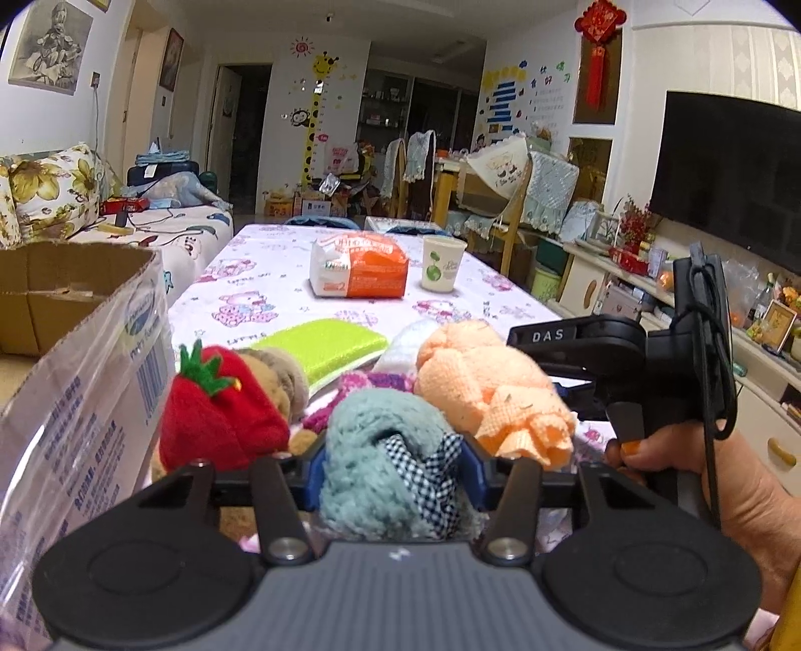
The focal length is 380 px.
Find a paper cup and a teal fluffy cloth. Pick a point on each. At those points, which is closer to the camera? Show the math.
Paper cup: at (441, 263), depth ≈ 46.9 cm
Teal fluffy cloth: at (371, 440), depth ≈ 11.3 cm
Compare the depths: 11.3 < 46.9
Answer: teal fluffy cloth
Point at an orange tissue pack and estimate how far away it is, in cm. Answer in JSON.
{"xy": [358, 270], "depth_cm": 39.9}
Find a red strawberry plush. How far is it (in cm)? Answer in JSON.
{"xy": [221, 405], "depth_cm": 11.3}
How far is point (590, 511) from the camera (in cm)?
6.9
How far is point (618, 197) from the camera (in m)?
1.370
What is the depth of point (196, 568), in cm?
4.9
